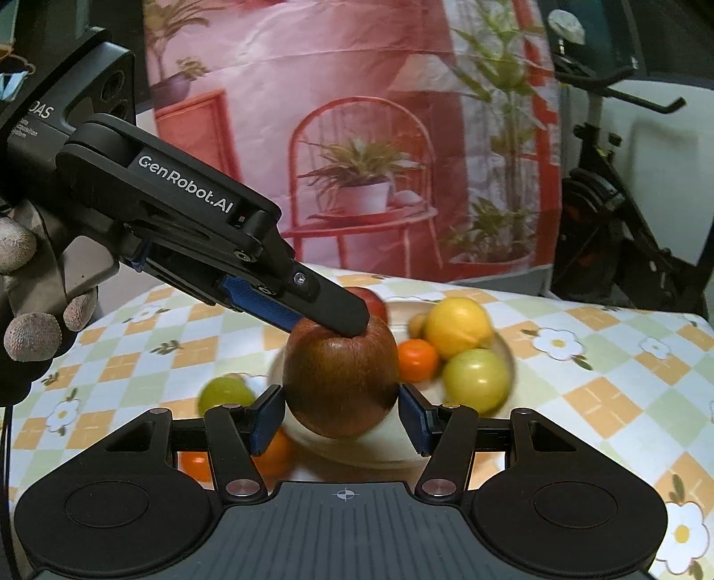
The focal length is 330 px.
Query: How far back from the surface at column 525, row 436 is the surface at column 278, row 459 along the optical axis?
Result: The depth gap between the surface at column 525, row 436 and the farther surface at column 278, row 459 is 0.122 m.
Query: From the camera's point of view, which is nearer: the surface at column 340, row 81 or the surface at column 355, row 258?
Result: Of the surface at column 340, row 81 and the surface at column 355, row 258, the shallower in depth is the surface at column 340, row 81.
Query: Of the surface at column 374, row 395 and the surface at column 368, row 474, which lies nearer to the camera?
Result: For the surface at column 374, row 395 versus the surface at column 368, row 474, closer to the camera is the surface at column 374, row 395.
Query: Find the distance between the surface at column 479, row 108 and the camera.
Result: The distance from the camera to the surface at column 479, row 108 comes out to 0.805 m.
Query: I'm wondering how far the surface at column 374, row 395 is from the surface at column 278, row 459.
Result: Taking depth into account, the surface at column 278, row 459 and the surface at column 374, row 395 are 0.099 m apart.
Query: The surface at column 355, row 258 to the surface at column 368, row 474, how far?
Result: The distance from the surface at column 355, row 258 to the surface at column 368, row 474 is 0.822 m.
